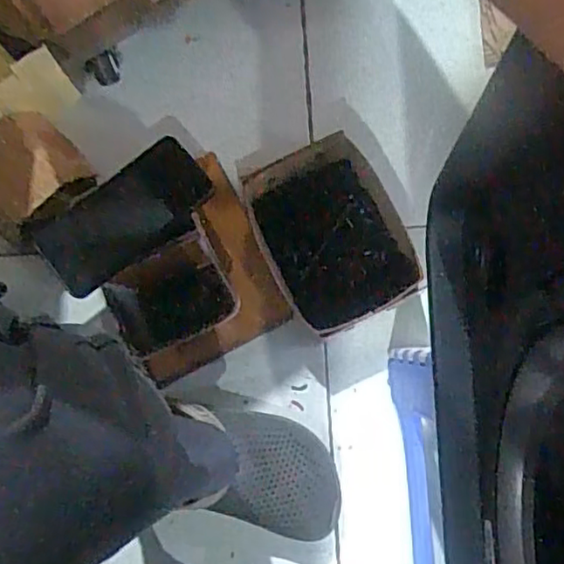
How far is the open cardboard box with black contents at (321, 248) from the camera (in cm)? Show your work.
Edges: (289, 153), (371, 316)
Real span parallel to the image plane ≈ 19.3 cm
Apparent span = √((371 - 289)² + (316 - 153)²) = 182 px
Focal length ≈ 630 px
Distance = focal length × real span / apparent span = 630 × 19.3 / 182 = 66.8 cm
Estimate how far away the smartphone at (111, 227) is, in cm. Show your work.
Edges: (54, 270), (201, 167)
Real span parallel to the image plane ≈ 18.0 cm
Apparent span = √((201 - 54)² + (270 - 167)²) = 179 px
Distance = focal length × real span / apparent span = 630 × 18.0 / 179 = 63.4 cm
